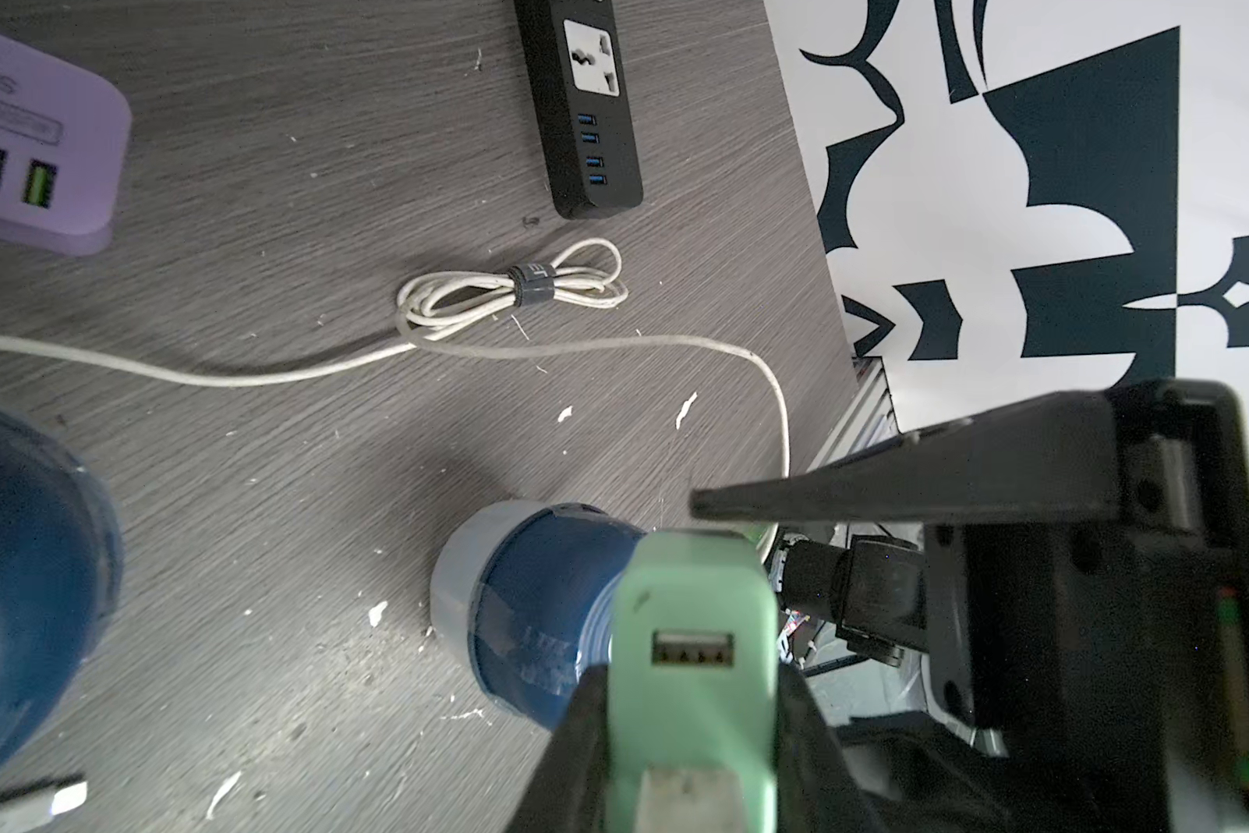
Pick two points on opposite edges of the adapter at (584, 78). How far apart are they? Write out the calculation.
Real size ≈ 5.7 cm
Edges: (531, 89), (623, 71)
Apparent size = sqrt((623 - 531)^2 + (89 - 71)^2) = 94 px
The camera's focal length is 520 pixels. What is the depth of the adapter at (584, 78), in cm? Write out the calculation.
Depth = focal length * real size / apparent size = 520 * 5.7 / 94 = 31.5 cm
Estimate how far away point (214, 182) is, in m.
0.205
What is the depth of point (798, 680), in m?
0.088
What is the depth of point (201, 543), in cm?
20.3
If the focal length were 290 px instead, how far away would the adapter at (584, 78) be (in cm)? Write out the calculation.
Depth = focal length * real size / apparent size = 290 * 5.7 / 94 = 17.6 cm
